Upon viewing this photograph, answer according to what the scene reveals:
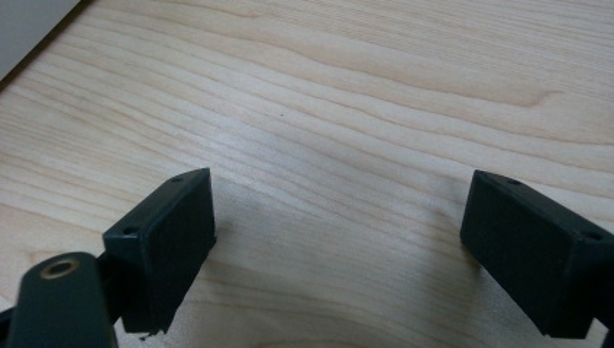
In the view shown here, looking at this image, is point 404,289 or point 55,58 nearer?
point 404,289

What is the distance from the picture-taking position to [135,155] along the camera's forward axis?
0.116 m

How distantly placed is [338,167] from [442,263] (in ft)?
0.150

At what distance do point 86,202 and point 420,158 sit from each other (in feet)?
0.388

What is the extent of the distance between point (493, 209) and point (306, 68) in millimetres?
92

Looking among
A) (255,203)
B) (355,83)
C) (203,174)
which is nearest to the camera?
(203,174)

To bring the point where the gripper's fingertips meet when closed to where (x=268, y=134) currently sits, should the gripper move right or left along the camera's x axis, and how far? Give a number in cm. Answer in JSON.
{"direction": "left", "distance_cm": 2.3}

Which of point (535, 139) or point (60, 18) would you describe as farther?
point (60, 18)

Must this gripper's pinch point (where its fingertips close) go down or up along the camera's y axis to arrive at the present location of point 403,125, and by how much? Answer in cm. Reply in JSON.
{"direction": "up", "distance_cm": 2.5}

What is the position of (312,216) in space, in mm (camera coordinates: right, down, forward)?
(2, 14, 105)

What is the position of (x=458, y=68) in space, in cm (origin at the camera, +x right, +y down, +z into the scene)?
(6.5, -4.5, 13.5)

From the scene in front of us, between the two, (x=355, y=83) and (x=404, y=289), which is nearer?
(x=404, y=289)

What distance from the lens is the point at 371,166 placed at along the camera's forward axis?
113mm

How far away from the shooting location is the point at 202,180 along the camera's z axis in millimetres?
83

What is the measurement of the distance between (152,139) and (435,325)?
11.4 centimetres

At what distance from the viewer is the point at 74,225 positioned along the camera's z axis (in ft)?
0.340

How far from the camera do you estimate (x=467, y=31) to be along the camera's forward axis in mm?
146

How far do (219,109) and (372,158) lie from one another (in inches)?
2.49

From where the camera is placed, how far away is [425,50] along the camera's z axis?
0.140 meters

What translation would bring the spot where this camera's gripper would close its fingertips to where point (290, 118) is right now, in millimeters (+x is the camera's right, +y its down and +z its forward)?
(-15, -28, 11)

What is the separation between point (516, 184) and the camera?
7.8 centimetres

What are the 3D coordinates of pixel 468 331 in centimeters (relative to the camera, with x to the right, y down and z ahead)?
(4.6, 4.5, 8.8)

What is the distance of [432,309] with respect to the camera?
0.091 metres

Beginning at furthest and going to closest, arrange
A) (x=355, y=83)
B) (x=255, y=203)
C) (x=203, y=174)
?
1. (x=355, y=83)
2. (x=255, y=203)
3. (x=203, y=174)

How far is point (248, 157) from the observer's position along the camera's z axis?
0.115 meters

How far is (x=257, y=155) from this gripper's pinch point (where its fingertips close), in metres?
0.030

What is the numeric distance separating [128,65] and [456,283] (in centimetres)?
15.3
